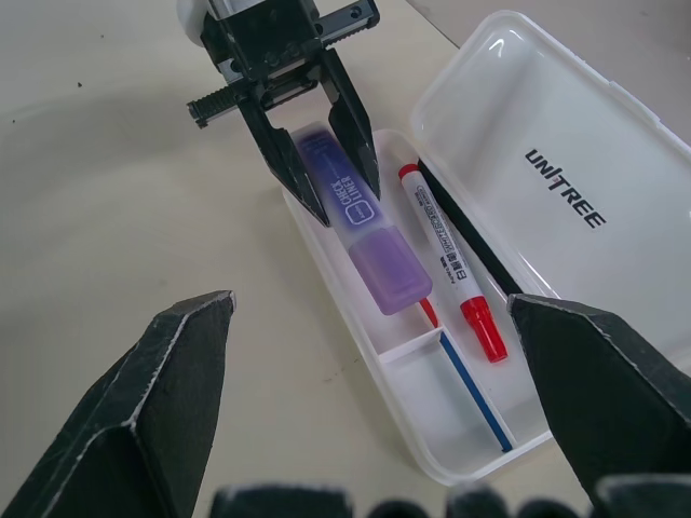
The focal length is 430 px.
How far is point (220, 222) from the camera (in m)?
0.25
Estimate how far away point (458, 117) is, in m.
0.26
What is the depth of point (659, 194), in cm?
18.4
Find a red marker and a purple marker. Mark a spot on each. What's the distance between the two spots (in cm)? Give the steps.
Red marker: pixel (459, 275), depth ≈ 22.9 cm
Purple marker: pixel (390, 269), depth ≈ 18.8 cm
Difference in the image plane ≈ 4.2 cm
Depth difference = 22.9 − 18.8 = 4.1 cm
Total distance = √(difference in the image plane² + depth difference²) = √(4.2² + 4.1²) = 5.9 cm
